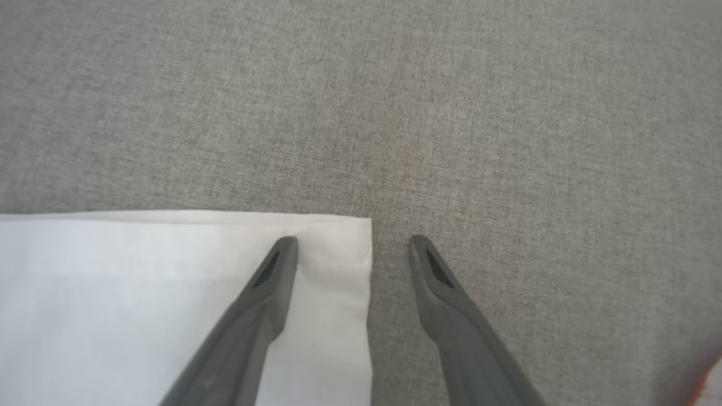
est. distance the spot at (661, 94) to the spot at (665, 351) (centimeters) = 9.7
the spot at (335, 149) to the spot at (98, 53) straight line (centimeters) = 9.7
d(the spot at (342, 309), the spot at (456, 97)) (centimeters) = 8.4
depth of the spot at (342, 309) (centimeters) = 9.8
